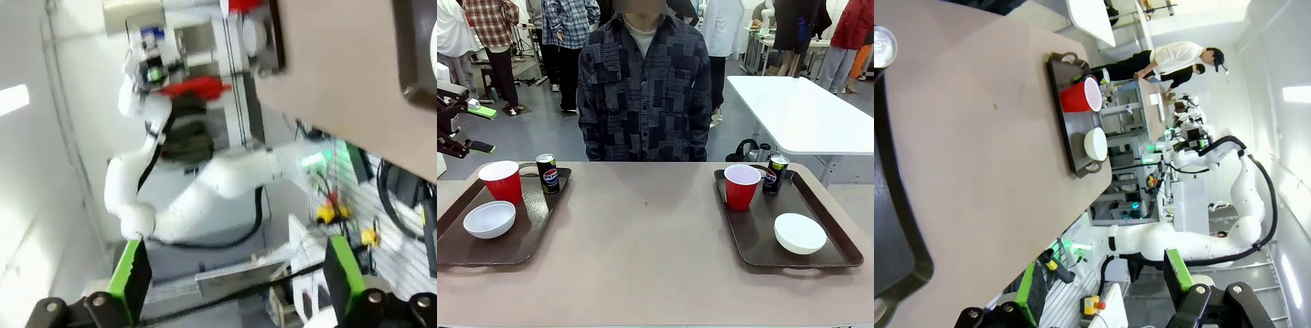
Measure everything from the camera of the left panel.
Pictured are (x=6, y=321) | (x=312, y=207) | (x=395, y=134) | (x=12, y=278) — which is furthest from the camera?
(x=12, y=278)

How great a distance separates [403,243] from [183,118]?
367.9 centimetres

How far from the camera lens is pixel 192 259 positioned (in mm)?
4585

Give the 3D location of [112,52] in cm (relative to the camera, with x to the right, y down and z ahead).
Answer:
(-128.7, -134.0, 371.9)

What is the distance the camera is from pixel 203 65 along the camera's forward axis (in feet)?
13.450

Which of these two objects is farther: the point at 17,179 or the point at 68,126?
the point at 68,126

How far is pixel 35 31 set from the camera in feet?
10.096

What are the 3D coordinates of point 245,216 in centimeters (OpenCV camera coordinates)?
(38.4, 76.2, 470.4)

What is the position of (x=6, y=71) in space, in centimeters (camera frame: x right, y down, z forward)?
(-193.9, -82.1, 250.8)

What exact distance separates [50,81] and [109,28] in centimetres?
94.6

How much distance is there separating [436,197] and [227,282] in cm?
82.6

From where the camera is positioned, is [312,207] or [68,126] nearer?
[312,207]

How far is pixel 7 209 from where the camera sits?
2.303 meters

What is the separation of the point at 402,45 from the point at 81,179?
13.596ft

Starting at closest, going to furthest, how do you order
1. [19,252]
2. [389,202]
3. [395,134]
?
[395,134] < [389,202] < [19,252]

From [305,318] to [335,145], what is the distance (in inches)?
36.22

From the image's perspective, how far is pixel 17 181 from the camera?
2.528 meters

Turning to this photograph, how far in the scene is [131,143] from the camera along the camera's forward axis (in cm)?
407.6

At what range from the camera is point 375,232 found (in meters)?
0.864

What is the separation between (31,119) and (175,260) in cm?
273.7

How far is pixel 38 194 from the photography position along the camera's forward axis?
9.398 ft

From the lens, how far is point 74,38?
357.6 cm

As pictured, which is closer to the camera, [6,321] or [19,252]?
[6,321]
